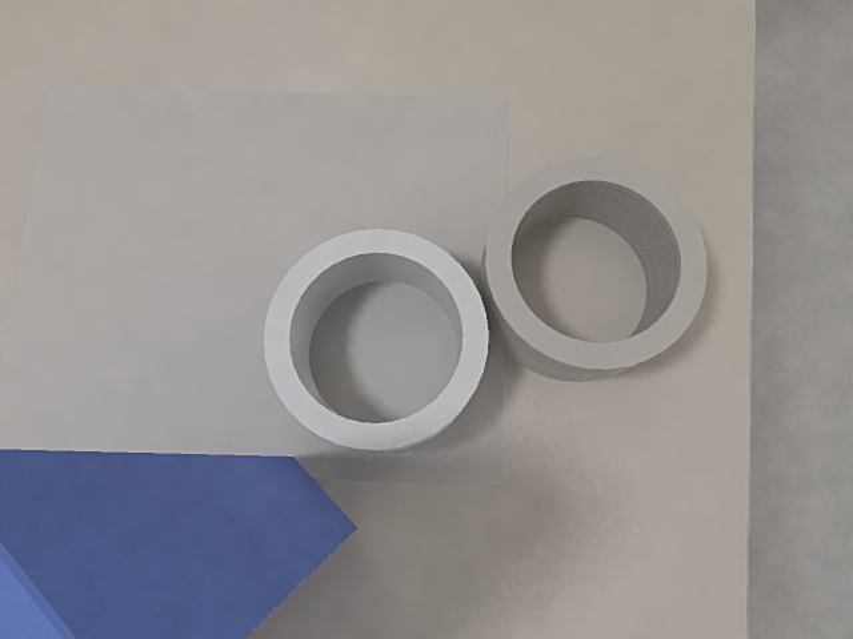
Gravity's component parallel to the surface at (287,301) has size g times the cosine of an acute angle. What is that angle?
90°
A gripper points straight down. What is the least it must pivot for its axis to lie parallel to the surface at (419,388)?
90°
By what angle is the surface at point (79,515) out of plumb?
0°
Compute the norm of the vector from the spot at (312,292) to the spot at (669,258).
16.7 centimetres
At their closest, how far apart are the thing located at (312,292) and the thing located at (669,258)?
0.5 centimetres
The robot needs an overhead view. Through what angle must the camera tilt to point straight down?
12°
